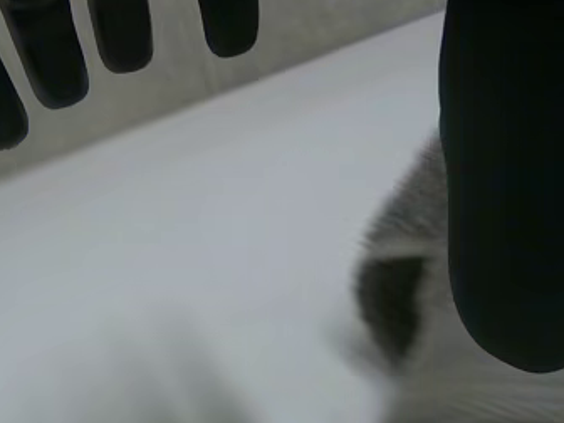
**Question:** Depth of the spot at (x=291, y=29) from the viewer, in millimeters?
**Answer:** 750 mm.

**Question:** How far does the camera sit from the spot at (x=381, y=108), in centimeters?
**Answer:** 59.0 cm or so.

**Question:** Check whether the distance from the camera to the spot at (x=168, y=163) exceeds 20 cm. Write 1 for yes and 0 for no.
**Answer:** 1

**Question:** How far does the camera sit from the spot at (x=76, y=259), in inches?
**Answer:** It's 17.9 in away.

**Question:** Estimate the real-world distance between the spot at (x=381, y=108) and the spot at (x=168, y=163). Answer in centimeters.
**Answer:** Best guess: 19.3 cm.

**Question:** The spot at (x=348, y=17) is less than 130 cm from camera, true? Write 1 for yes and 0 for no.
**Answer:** 1

